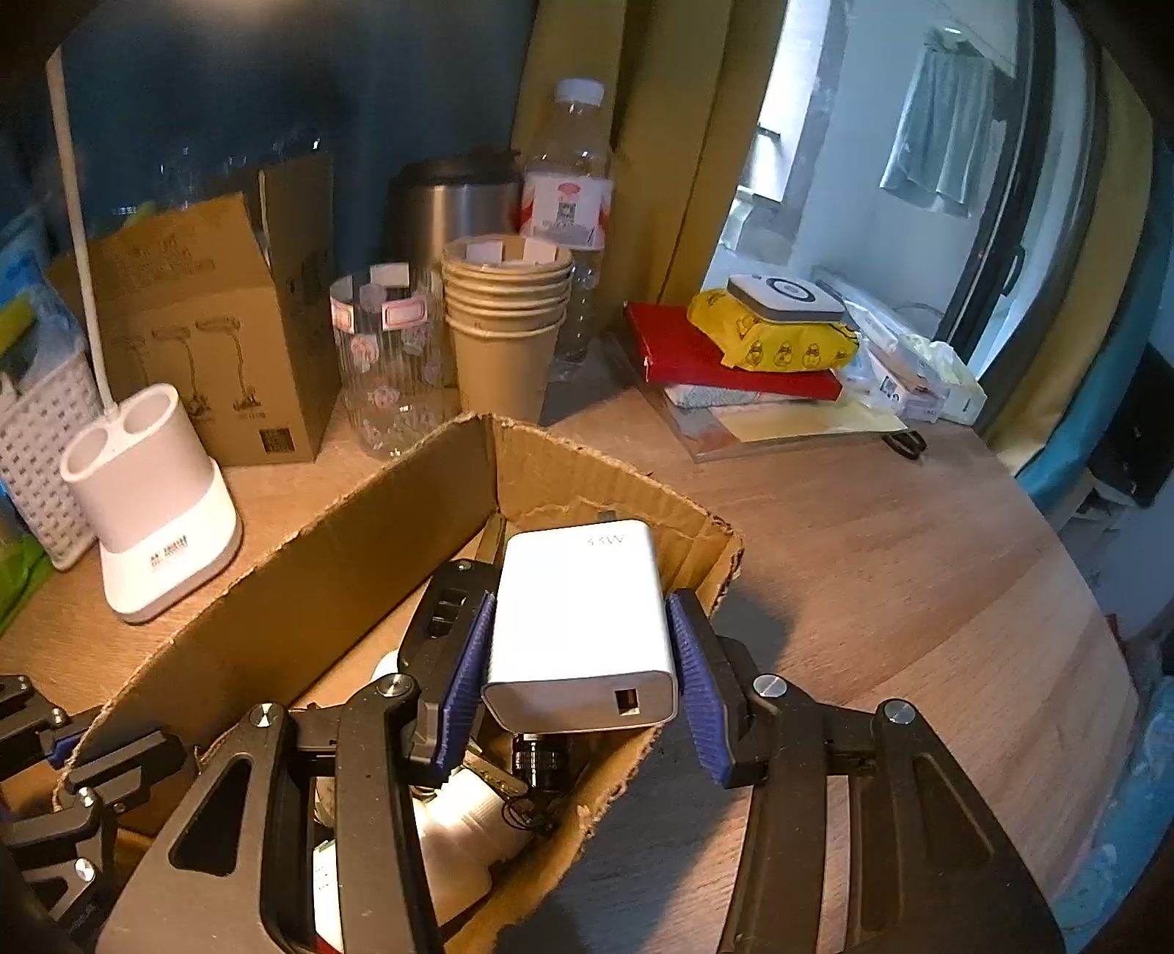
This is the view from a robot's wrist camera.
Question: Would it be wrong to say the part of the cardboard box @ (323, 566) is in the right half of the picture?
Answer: Yes.

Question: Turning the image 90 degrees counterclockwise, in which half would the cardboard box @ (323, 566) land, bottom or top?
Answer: Bottom.

